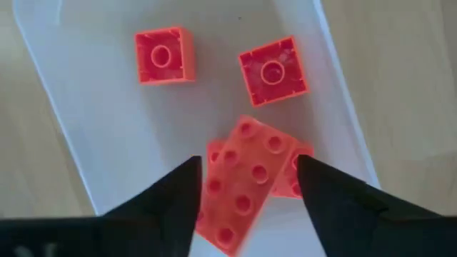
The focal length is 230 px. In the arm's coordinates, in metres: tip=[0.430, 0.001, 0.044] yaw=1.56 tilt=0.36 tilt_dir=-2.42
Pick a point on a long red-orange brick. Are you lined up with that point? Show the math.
Long red-orange brick: pixel (245, 181)
Spot straight below the gripper: (255, 162)
Gap right in the image ≈ -0.004 m
Gap up in the image ≈ -0.010 m
Image right, in the arm's axes = (cos(yaw), sin(yaw)) = (cos(1.56), sin(1.56)) = (0.011, 1.000)
Image up, in the arm's axes = (-sin(yaw), cos(yaw)) = (-1.000, 0.011)
Move = gap right · image right + gap up · image up = -0.004 · (0.011, 1.000) + (-0.010) · (-1.000, 0.011) = (0.010, -0.004) m
Target = tip + move = (0.430, 0.001) + (0.010, -0.004) = (0.440, -0.003) m
Distance to move = √(0.010² + (-0.004)²) = 0.011 m
Lined up (within 0.02 m)? 0.011 < 0.02, so yes
